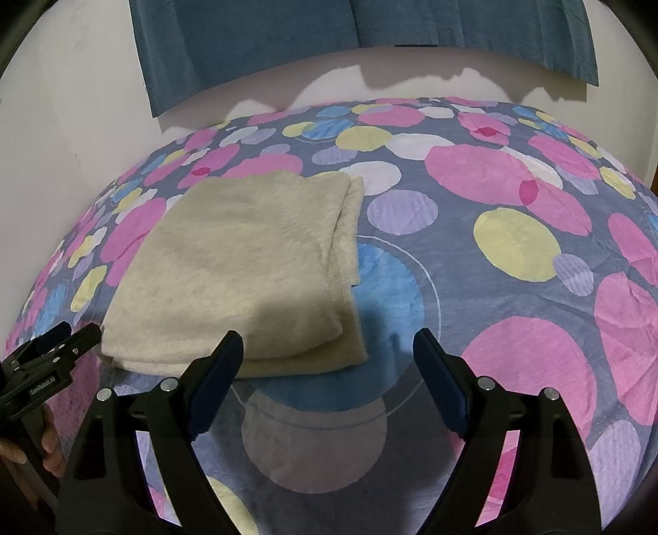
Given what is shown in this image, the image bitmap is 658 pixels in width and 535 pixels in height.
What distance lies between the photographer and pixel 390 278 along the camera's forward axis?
0.615ft

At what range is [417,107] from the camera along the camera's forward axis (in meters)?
0.481

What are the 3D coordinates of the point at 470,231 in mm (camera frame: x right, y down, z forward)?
(131, -31, 208)

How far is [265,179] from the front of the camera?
30.4cm

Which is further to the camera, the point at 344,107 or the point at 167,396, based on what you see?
the point at 344,107

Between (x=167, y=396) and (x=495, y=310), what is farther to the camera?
(x=495, y=310)

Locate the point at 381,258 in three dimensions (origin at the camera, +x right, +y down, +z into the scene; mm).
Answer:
(43, -6, 204)

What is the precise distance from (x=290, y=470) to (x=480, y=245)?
0.715 feet

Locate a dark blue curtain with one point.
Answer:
(267,45)

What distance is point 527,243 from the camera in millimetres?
182

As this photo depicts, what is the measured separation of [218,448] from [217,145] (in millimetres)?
634

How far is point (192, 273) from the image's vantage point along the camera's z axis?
7.25 inches

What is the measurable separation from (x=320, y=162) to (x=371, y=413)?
34.1 cm

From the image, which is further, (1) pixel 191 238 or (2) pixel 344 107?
(2) pixel 344 107

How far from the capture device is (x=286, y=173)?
30.0cm

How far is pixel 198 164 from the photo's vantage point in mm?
484

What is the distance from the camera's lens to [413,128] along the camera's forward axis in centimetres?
39.8

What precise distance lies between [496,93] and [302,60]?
628mm
